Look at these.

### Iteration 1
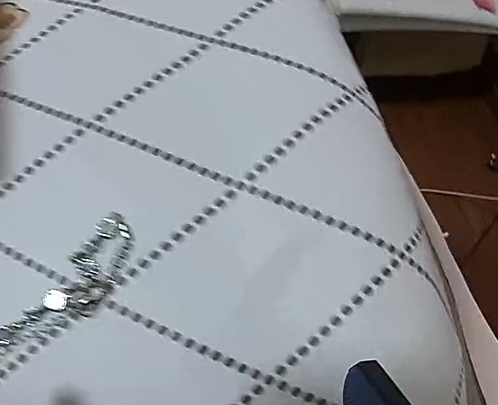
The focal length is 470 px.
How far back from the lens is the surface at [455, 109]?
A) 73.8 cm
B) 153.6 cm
A) 73.8 cm

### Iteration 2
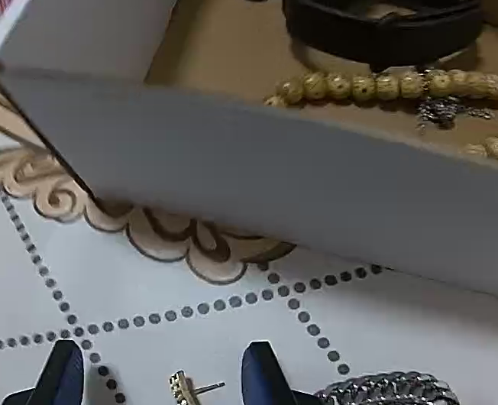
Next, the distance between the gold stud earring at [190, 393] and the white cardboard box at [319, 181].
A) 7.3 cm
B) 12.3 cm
A) 7.3 cm
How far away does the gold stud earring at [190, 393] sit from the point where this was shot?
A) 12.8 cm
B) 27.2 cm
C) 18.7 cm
A) 12.8 cm
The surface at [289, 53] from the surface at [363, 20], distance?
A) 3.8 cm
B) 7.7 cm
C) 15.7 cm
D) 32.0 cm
A) 3.8 cm
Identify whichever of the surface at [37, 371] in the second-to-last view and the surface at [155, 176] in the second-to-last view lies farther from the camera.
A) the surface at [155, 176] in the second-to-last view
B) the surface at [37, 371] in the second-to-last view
A) the surface at [155, 176] in the second-to-last view
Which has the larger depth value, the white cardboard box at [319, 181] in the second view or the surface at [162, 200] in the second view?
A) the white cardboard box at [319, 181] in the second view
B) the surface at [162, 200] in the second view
B) the surface at [162, 200] in the second view
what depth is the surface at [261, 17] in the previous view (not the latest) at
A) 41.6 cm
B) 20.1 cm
B) 20.1 cm
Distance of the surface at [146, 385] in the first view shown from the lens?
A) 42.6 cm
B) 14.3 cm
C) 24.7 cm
B) 14.3 cm
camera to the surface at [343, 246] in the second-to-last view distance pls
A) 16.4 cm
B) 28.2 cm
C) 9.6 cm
A) 16.4 cm
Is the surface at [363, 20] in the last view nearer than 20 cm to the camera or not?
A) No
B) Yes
B) Yes
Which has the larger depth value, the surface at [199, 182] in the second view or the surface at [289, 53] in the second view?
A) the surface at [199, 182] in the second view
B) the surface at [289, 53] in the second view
B) the surface at [289, 53] in the second view
